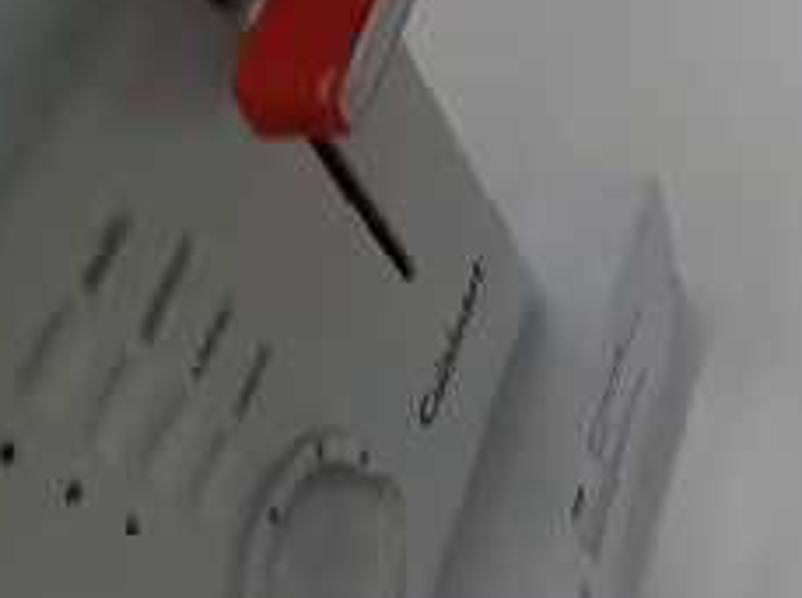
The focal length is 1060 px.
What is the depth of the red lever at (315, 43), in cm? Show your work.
Real size ≈ 2.2 cm
Edge pixels: (261, 18), (381, 75)
Size in pixels = √((381 − 261)² + (75 − 18)²) = 133 px
Distance from the camera = focal length × real size / size in pixels = 1060 × 2.2 / 133 = 17.5 cm
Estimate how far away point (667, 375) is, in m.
0.340
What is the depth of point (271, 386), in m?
0.197
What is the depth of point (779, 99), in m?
0.377
